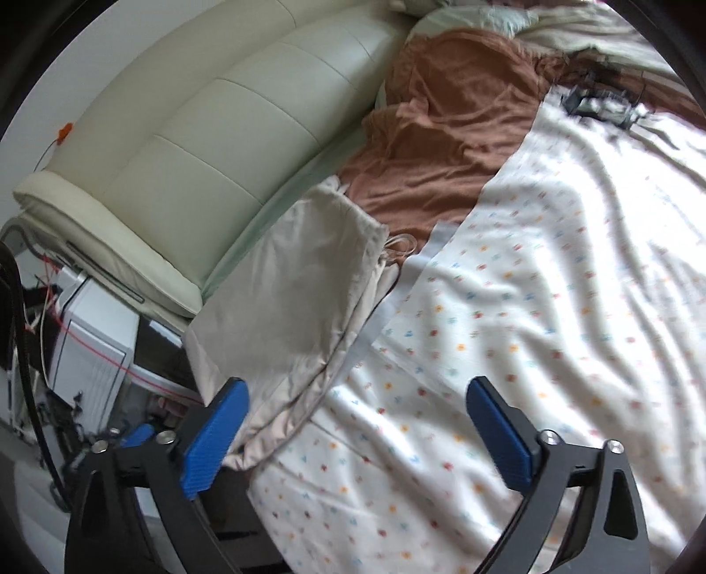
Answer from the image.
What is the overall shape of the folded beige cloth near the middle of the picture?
It is roughly rectangular.
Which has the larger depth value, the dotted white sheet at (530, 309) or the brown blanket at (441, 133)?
brown blanket
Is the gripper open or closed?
Open
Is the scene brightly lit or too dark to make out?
Brightly lit
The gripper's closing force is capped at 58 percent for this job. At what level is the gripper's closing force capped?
58 percent
